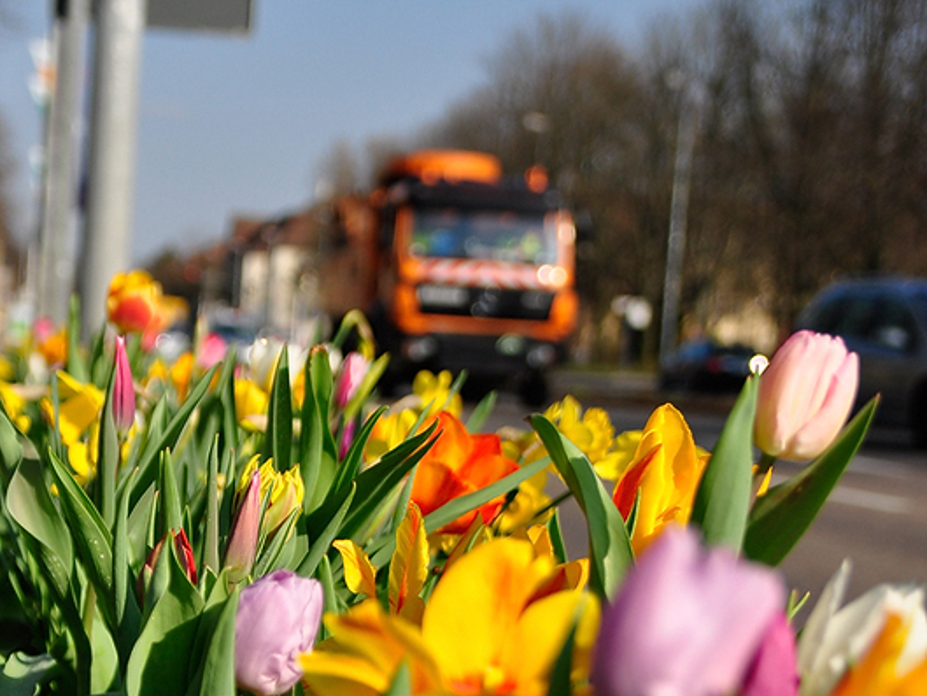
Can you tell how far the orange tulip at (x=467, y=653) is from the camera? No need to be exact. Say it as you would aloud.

seventy centimetres

